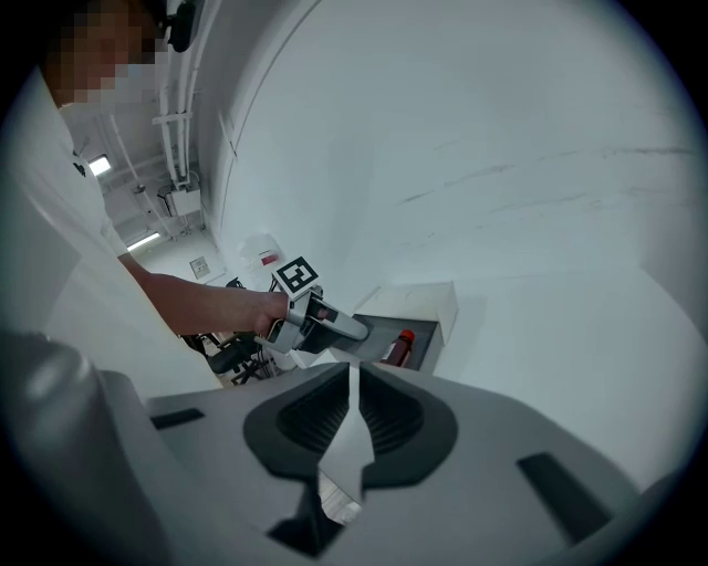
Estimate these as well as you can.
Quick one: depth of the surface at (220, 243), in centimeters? 264.6 centimeters.
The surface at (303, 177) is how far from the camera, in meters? 0.676 meters.
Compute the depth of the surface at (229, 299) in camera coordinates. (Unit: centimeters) 21.3 centimeters.
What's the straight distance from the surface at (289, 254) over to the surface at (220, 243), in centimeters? 269.6 centimeters.
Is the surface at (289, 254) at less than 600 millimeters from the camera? No.
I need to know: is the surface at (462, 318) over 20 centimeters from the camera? Yes.
